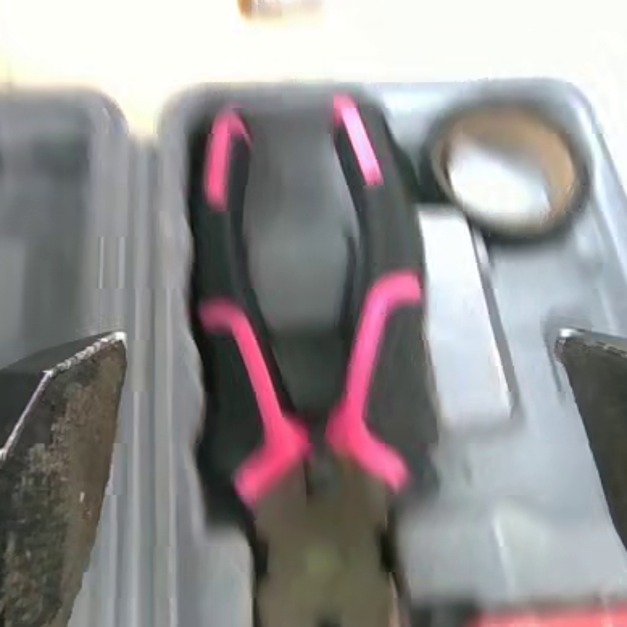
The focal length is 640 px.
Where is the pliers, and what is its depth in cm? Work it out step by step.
Location: (319, 431)
Edges: (208, 403), (433, 394)
Apparent size = √((433 − 208)² + (403 − 394)²) = 225 px
Actual size ≈ 4.7 cm
Distance from the camera = focal length × actual size ÷ apparent size = 640 × 4.7 ÷ 225 = 13.4 cm
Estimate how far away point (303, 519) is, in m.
0.125
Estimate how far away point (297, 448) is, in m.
0.127
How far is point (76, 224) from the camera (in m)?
0.165
